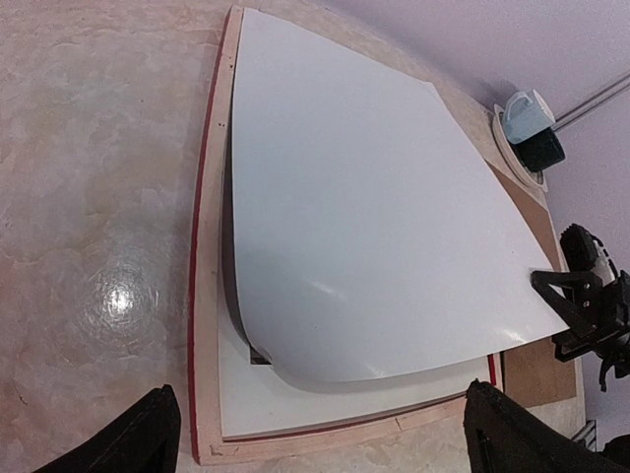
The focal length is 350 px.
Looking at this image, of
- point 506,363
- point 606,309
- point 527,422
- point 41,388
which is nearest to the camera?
point 527,422

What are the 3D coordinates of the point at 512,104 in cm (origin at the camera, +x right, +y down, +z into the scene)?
(39.6, -26.6, 59.0)

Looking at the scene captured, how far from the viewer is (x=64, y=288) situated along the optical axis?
0.179m

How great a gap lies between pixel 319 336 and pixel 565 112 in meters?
0.897

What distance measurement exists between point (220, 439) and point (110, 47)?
33.5 centimetres

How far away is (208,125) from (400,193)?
0.168 m

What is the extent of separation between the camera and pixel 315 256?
0.228m

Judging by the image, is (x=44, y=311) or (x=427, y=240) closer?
(x=44, y=311)

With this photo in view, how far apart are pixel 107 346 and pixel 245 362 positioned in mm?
91

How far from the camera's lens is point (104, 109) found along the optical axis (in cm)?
23.2

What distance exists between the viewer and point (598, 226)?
24.43 inches

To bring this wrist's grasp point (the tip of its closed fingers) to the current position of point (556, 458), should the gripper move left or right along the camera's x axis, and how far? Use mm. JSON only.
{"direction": "right", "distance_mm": 48}

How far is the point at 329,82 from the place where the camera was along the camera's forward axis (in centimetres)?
35.1

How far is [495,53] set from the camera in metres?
0.567

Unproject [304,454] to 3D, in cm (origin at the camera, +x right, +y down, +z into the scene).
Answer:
(-0.8, 15.9, 22.1)

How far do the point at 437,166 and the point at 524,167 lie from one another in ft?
1.534

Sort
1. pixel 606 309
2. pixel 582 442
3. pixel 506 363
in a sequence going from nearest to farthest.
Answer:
pixel 606 309, pixel 506 363, pixel 582 442

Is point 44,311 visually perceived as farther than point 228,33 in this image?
No

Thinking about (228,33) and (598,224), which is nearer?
(228,33)

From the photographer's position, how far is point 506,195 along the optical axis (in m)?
0.346

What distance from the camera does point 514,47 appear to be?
54.8 centimetres

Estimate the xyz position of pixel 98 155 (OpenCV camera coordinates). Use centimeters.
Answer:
(-16.1, -6.1, 21.9)

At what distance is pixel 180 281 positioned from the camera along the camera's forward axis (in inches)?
8.80

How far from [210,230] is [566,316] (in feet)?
1.015

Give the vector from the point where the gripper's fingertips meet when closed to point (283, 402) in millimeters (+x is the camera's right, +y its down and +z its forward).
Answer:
(-24, 65, 131)

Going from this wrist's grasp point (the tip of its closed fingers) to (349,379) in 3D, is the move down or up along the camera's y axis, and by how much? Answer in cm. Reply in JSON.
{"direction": "down", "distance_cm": 3.7}

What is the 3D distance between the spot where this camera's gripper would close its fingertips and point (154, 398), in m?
0.048
